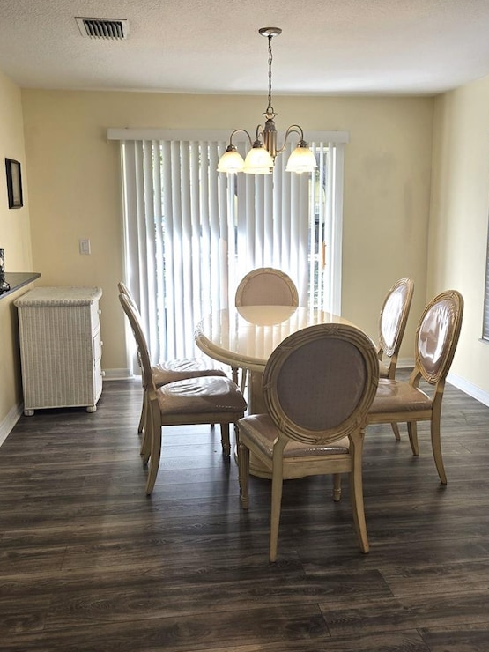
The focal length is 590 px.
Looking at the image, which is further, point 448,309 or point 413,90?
point 413,90

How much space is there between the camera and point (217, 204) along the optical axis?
4874mm

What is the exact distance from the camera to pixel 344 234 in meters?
5.05

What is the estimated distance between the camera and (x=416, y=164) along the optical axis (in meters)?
5.01

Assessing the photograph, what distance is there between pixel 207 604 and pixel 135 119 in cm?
373

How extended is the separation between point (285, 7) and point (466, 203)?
8.14 feet

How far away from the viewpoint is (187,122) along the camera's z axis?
4736 mm

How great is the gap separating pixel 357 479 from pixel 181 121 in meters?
3.37

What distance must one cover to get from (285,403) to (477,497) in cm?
134

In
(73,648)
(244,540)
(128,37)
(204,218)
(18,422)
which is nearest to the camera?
(73,648)

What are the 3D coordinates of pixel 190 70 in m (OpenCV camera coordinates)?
(-0.36, -1.71, 3.88)

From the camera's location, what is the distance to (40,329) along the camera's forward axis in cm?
406

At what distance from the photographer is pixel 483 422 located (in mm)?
3981

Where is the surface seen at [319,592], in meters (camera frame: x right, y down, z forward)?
(0.28, 1.01, 2.25)

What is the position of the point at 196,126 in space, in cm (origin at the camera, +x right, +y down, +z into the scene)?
(-39, -163, 475)

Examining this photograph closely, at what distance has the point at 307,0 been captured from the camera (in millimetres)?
2548

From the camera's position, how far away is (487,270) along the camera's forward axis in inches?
167

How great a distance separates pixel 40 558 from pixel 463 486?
2.08m

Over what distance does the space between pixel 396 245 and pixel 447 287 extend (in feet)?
1.90

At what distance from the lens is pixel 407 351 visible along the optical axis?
5.38 m

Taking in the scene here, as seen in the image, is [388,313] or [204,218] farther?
[204,218]

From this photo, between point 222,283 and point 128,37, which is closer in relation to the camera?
point 128,37

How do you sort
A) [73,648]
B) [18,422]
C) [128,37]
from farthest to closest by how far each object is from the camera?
[18,422] → [128,37] → [73,648]
